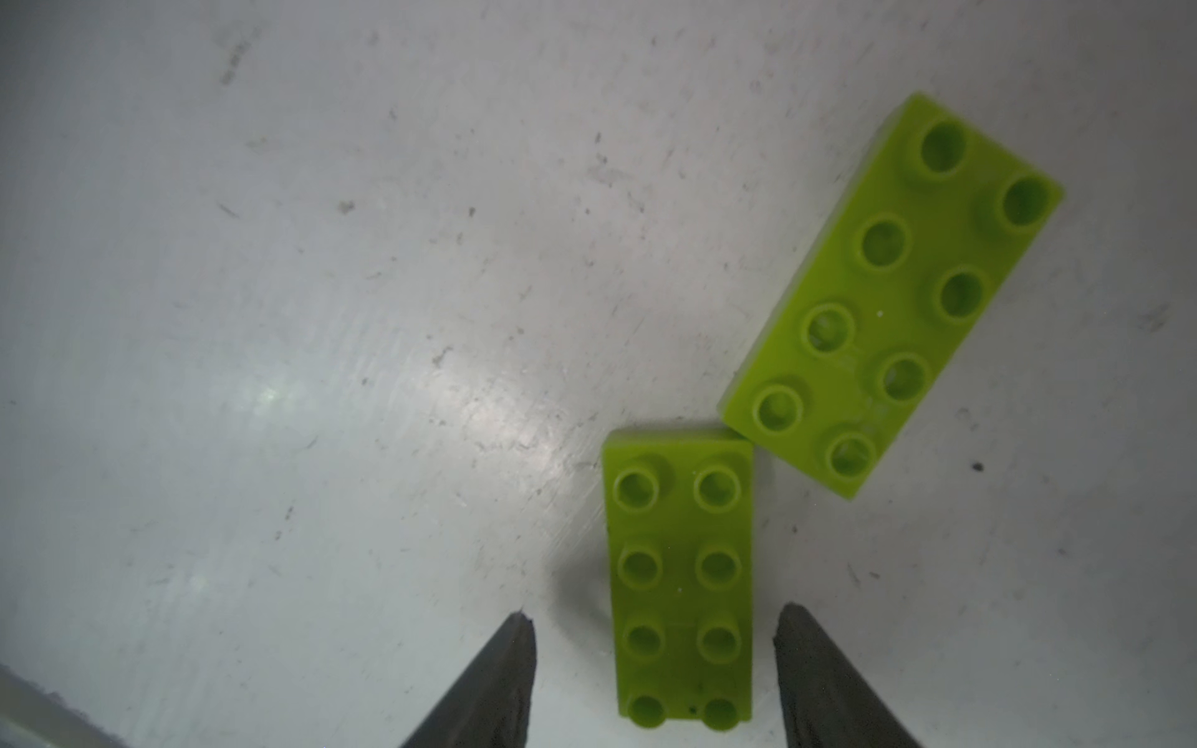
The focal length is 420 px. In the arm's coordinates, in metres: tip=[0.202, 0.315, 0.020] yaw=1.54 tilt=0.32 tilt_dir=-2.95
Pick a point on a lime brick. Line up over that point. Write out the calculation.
Lime brick: at (680, 576)
Where the gripper would land: (632, 624)
Error right in the image: about 0.010 m
Error up in the image: about 0.014 m
Image right, in the arm's axes = (cos(yaw), sin(yaw)) = (cos(1.54), sin(1.54)) = (0.031, 1.000)
Image up, in the arm's axes = (-sin(yaw), cos(yaw)) = (-1.000, 0.031)
Move = error right * image right + error up * image up = 0.010 * (0.031, 1.000) + 0.014 * (-1.000, 0.031) = (-0.014, 0.010) m
New position = tip + move = (0.202, 0.315) + (-0.014, 0.010) = (0.188, 0.325) m
Distance to move = sqrt((-0.014)^2 + 0.010^2) = 0.017 m
Lined up to begin with (within 0.02 m)? 0.017 < 0.02, so yes
